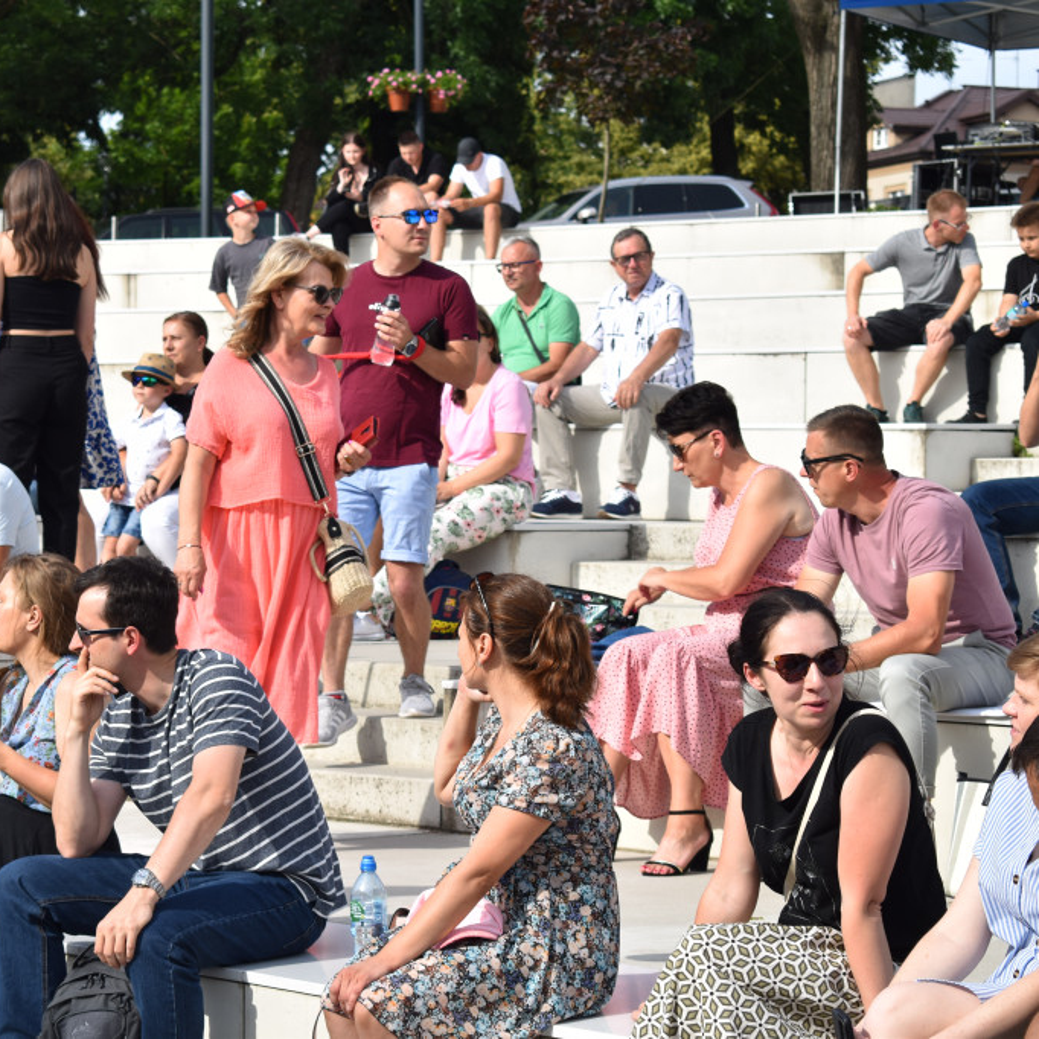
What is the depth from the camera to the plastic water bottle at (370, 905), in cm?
896.1
